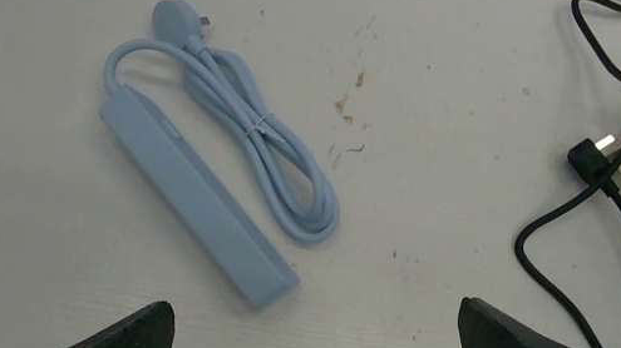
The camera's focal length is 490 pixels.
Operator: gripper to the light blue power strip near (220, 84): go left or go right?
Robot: Left
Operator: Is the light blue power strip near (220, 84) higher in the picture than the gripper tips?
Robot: Yes
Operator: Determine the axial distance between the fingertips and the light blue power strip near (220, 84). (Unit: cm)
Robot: 23.6 centimeters
